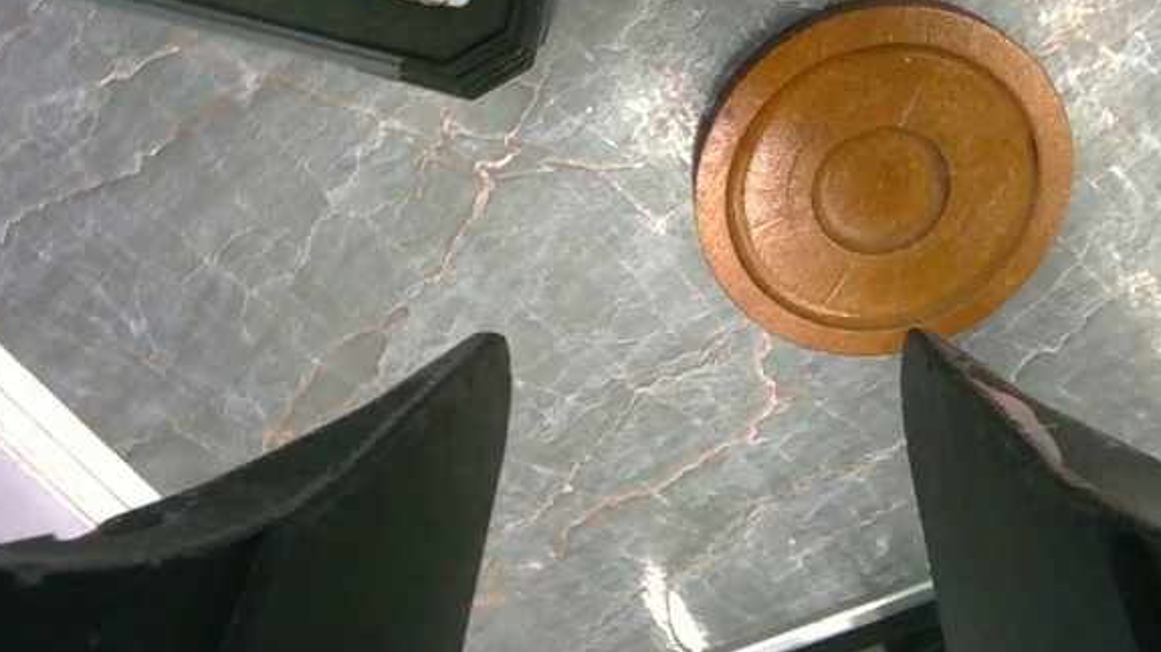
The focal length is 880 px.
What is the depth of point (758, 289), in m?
0.26
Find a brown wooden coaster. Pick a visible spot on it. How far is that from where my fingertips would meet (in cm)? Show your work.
Where the fingertips would meet: at (700, 348), depth ≈ 14.9 cm
Brown wooden coaster: at (885, 160), depth ≈ 25.1 cm
Forward = object depth - fingertip depth = 25.1 - 14.9 = 10.2 cm
Right of the fingertips ≈ 5.2 cm
Down from the fingertips ≈ -4.1 cm
Total distance = sqrt(forward^2 + right^2 + down^2) = sqrt(10.2^2 + 5.2^2 + (-4.1)^2) = 12.2 cm
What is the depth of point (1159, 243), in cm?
27.5
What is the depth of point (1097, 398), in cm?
30.3
